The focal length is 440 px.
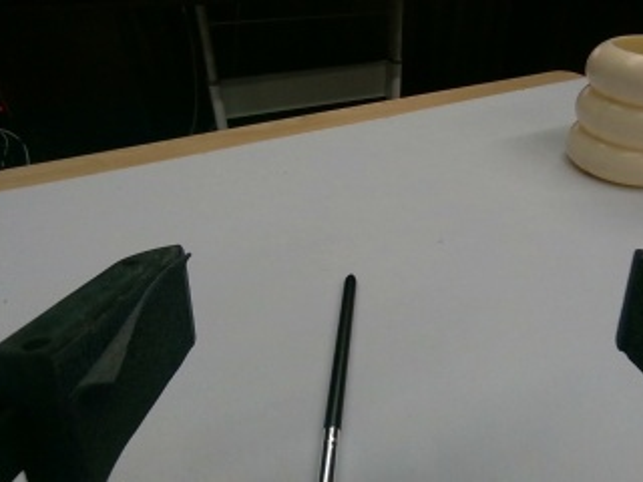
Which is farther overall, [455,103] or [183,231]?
[455,103]

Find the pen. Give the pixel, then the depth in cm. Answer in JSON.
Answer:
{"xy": [340, 360], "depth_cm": 21.5}

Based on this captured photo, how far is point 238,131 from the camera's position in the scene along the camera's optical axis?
0.522 meters

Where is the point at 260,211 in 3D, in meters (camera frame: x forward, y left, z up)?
(0.339, 0.046, 0.022)

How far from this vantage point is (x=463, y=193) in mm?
345

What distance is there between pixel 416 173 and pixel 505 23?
1446 millimetres

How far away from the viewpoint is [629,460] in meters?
0.169

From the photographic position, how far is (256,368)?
0.221 m

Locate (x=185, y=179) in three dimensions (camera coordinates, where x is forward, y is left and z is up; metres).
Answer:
(0.387, 0.115, 0.053)

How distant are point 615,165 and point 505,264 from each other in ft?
0.487

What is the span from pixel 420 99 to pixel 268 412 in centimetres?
49.0

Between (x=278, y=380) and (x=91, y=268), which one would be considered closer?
(x=278, y=380)

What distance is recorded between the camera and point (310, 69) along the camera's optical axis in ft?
5.650

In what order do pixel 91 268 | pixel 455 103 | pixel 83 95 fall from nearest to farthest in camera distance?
pixel 91 268 → pixel 455 103 → pixel 83 95

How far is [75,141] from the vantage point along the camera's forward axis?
1652mm

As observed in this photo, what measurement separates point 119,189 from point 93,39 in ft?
4.456

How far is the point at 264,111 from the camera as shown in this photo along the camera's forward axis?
68.75 inches

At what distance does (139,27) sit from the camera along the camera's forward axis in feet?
5.137
